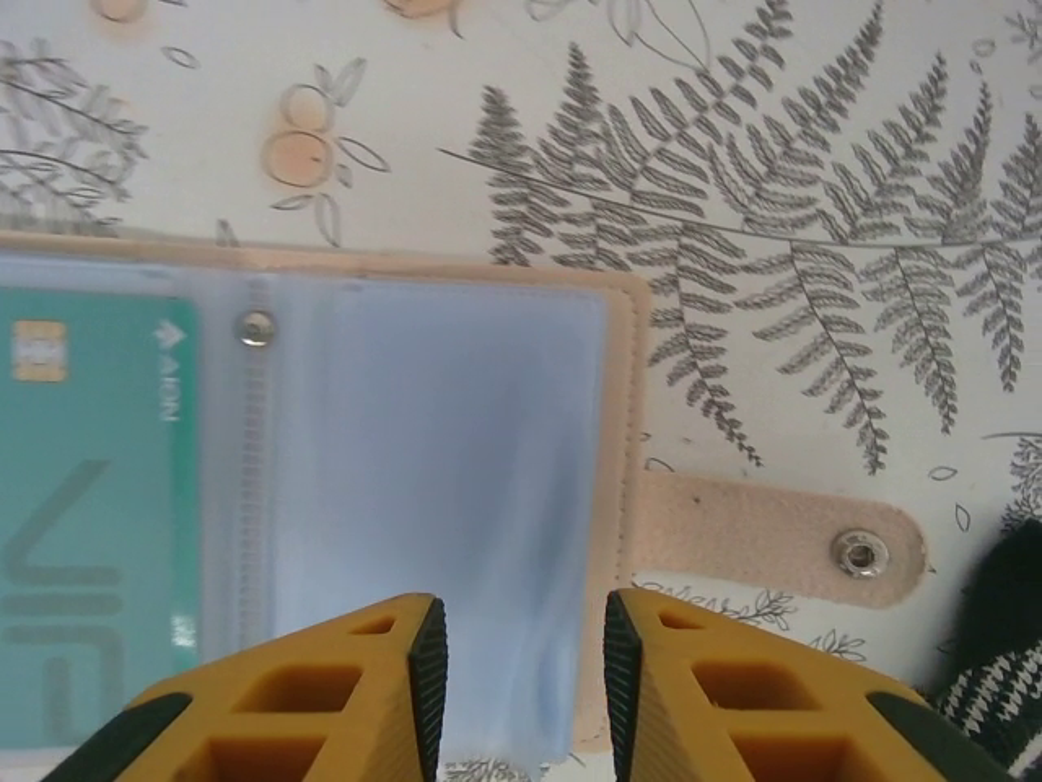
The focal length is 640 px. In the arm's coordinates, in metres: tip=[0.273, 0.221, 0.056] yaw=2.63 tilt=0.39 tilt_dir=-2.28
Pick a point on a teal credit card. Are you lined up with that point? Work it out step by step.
Teal credit card: pixel (98, 522)
Going straight down, the gripper lands at: (510, 538)
Error right in the image ≈ -0.079 m
Error up in the image ≈ 0.007 m
Image right, in the arm's axes = (cos(yaw), sin(yaw)) = (cos(2.63), sin(2.63)) = (-0.872, 0.490)
Image up, in the arm's axes = (-sin(yaw), cos(yaw)) = (-0.490, -0.872)
Move = error right · image right + error up · image up = -0.079 · (-0.872, 0.490) + 0.007 · (-0.490, -0.872) = (0.065, -0.045) m
New position = tip + move = (0.273, 0.221) + (0.065, -0.045) = (0.338, 0.176) m
Distance to move = √(0.065² + (-0.045)²) = 0.079 m
Lined up (within 0.02 m)? 0.079 ≥ 0.02, so no
